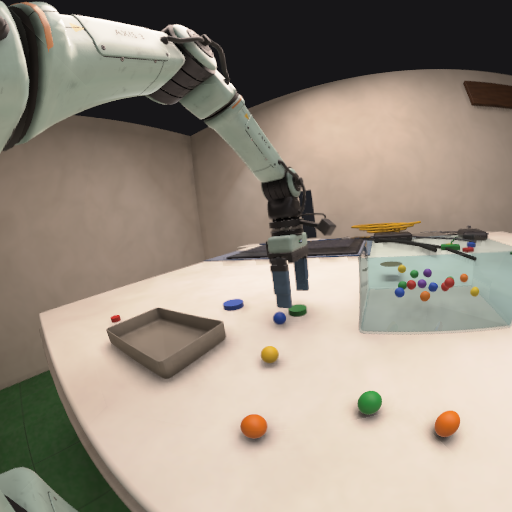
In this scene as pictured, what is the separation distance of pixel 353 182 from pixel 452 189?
101.3 centimetres

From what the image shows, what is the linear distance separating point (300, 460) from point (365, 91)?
2587mm

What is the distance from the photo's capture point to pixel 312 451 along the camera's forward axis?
5.46 inches

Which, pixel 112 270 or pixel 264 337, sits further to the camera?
pixel 112 270

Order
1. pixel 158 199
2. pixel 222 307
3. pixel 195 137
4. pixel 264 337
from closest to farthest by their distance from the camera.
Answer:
pixel 264 337 → pixel 222 307 → pixel 158 199 → pixel 195 137

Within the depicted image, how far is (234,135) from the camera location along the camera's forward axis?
0.300 m

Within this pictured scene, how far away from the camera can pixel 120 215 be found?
6.623 feet

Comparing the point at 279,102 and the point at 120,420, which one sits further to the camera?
the point at 279,102

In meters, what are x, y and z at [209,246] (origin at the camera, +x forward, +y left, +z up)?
(3.022, 0.643, 0.131)

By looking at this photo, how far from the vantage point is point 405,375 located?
20.2 cm

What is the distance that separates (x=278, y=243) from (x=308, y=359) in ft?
0.685

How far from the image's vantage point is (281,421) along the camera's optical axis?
0.184 metres

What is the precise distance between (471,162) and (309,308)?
89.15 inches

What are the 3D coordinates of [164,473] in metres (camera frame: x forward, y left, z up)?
(0.117, 0.082, -0.194)

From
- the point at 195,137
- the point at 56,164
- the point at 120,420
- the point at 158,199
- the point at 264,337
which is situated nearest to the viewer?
the point at 120,420

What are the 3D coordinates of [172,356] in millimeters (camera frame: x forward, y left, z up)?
(279, 119, -143)

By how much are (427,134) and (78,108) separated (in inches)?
95.07

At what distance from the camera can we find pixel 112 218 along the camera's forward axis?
6.358 feet

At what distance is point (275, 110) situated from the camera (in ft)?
7.056

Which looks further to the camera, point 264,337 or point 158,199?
point 158,199

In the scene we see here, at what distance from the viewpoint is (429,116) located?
4.432 feet

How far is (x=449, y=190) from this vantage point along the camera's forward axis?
56.38 inches

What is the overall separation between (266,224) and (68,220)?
82.67 inches
